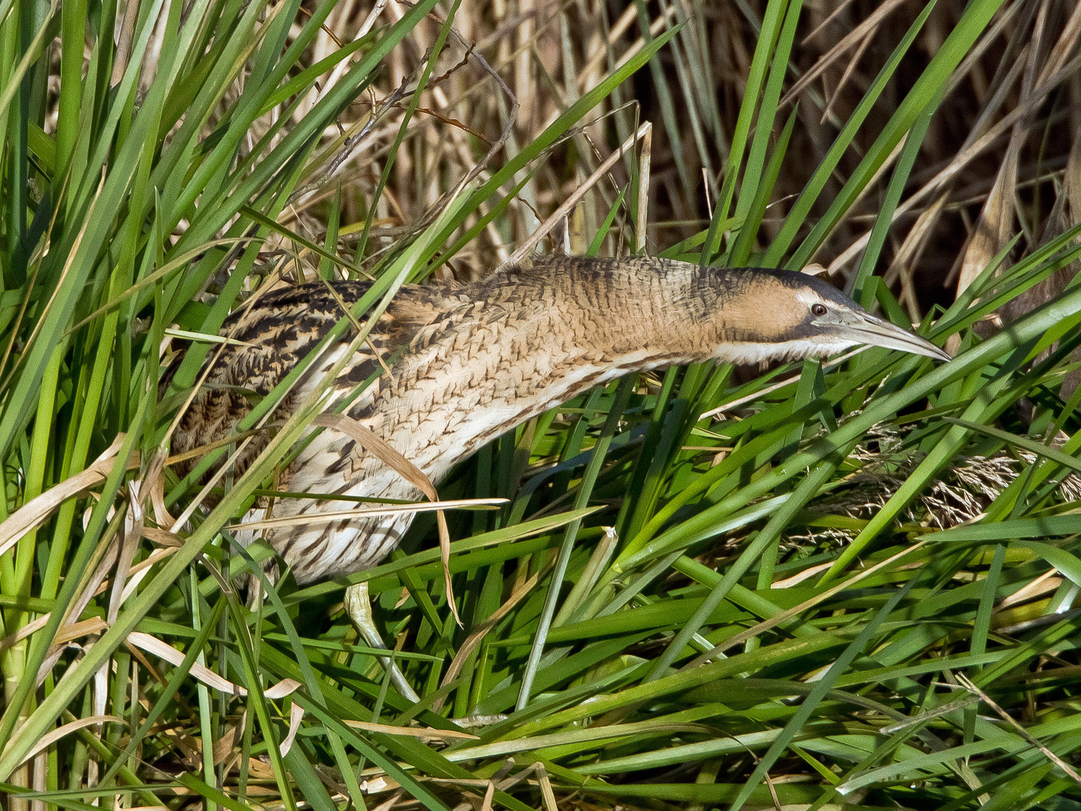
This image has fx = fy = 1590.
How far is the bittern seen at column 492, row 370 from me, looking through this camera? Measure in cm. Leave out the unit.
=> 95.6
